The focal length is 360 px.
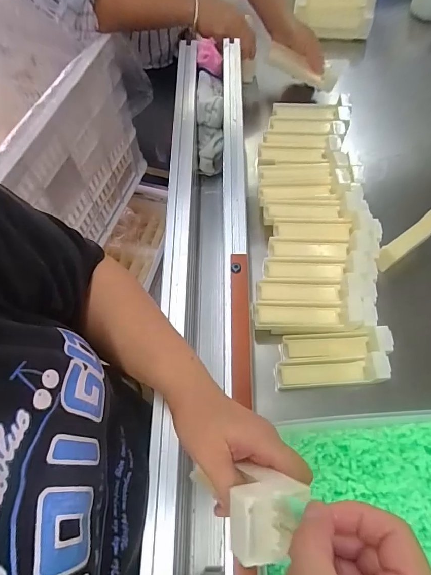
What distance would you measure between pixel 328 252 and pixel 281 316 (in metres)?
0.127

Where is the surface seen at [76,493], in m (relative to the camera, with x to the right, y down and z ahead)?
(-0.088, 0.131, 0.230)

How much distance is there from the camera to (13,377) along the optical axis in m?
0.212

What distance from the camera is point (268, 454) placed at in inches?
9.38

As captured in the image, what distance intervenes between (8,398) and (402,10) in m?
1.274

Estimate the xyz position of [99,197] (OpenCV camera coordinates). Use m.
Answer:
(-0.235, -0.183, 0.757)

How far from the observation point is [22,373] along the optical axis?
0.709 ft

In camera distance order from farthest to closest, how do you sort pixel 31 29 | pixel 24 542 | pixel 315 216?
pixel 31 29 → pixel 315 216 → pixel 24 542

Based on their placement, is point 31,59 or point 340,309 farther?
point 31,59

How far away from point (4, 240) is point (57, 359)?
81mm

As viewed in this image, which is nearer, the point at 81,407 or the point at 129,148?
the point at 81,407

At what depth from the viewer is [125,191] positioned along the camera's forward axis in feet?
2.768

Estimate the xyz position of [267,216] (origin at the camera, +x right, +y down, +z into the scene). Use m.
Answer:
(0.084, -0.111, 0.572)

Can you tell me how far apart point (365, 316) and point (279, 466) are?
293mm

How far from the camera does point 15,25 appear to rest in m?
0.682

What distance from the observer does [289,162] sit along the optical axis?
622 millimetres

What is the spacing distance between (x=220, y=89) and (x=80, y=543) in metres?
0.606

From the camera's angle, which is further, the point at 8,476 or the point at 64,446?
the point at 64,446

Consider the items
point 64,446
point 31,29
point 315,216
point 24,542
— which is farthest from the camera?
point 31,29

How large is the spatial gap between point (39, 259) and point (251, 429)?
0.616 ft

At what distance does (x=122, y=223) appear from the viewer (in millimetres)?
1083

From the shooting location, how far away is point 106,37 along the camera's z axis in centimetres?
59.2

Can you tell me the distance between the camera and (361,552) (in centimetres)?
17.4
